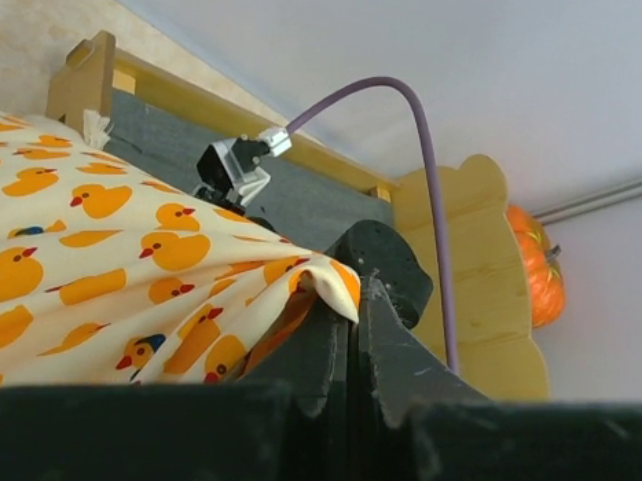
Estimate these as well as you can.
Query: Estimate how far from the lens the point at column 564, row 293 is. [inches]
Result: The point at column 564, row 293 sits about 37.9 inches away.
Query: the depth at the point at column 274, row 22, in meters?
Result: Somewhere near 0.681 meters.
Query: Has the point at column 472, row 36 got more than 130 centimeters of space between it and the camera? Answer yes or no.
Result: No
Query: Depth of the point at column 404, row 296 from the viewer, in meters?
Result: Roughly 0.318 meters.
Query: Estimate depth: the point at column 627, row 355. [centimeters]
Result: I'd say 91.3 centimeters.
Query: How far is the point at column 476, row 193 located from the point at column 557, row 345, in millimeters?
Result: Just about 441 millimeters.
